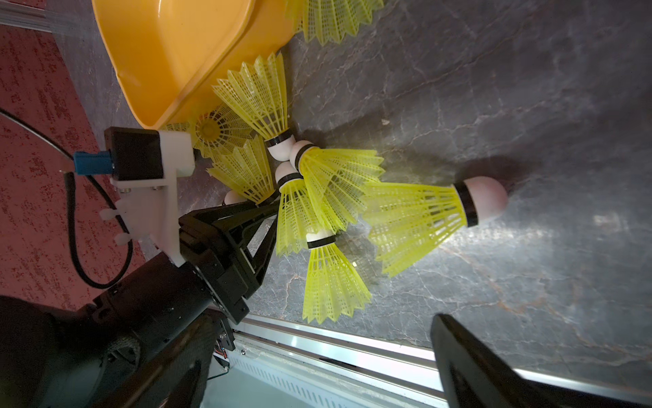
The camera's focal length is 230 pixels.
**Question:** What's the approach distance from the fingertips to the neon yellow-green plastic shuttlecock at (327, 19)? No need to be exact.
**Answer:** about 132 millimeters

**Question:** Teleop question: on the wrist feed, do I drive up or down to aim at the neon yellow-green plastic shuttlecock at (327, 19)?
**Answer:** up

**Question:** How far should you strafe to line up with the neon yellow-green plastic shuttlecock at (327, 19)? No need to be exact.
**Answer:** right by 2 millimeters

